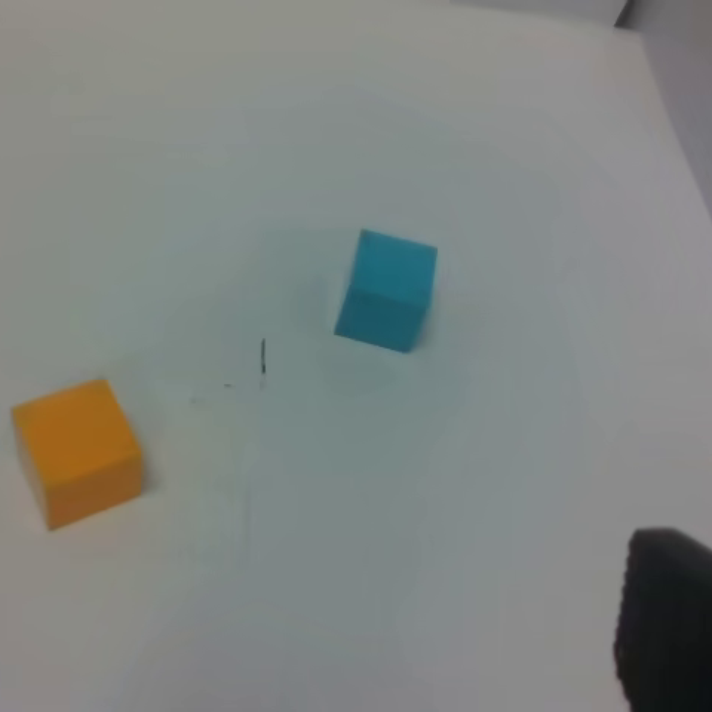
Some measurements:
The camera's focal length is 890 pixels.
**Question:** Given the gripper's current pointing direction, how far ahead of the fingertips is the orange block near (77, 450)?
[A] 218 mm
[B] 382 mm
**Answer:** A

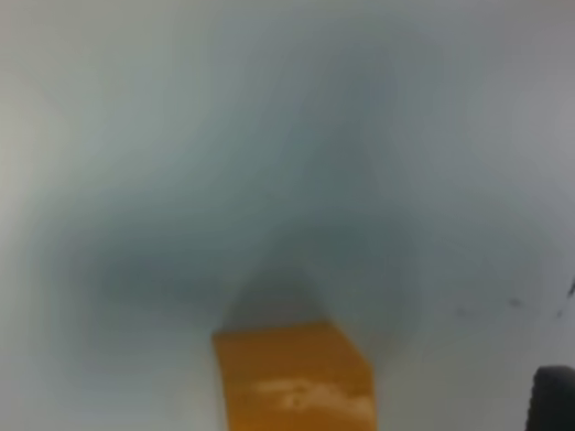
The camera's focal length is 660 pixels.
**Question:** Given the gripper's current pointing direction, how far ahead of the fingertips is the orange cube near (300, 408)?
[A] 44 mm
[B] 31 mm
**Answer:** A

